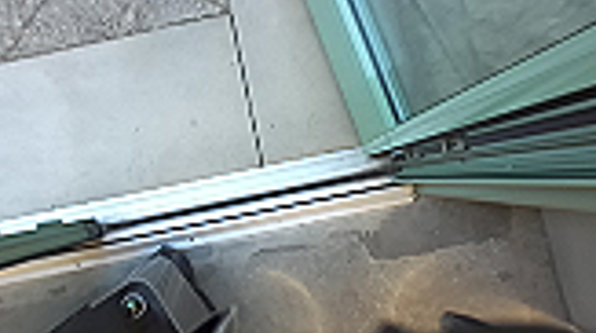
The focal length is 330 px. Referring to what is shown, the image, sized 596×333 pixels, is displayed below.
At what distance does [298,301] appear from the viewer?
1064 millimetres

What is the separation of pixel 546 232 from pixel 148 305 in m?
1.19

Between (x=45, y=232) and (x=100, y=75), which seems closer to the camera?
(x=45, y=232)

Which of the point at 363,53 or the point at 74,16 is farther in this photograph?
the point at 74,16

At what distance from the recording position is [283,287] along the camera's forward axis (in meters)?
1.07

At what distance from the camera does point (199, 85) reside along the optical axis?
1.13 meters

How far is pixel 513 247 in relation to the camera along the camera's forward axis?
106.1cm

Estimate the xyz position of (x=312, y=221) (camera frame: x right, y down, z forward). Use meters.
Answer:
(0.047, 0.179, 1.077)

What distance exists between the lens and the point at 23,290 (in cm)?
108.6

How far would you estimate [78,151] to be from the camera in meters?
1.10

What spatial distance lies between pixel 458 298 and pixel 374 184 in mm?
448

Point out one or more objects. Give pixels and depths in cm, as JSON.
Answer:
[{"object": "sill", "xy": [217, 192], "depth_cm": 109.6}]

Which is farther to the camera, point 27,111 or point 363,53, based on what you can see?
point 27,111

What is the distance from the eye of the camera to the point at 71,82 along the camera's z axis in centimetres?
111.1

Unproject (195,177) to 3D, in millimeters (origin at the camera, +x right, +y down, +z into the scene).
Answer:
(-342, 37, 1102)

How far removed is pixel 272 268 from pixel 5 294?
89.5 centimetres

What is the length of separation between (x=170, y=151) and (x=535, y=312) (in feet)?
4.24

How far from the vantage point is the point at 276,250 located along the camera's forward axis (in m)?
1.07
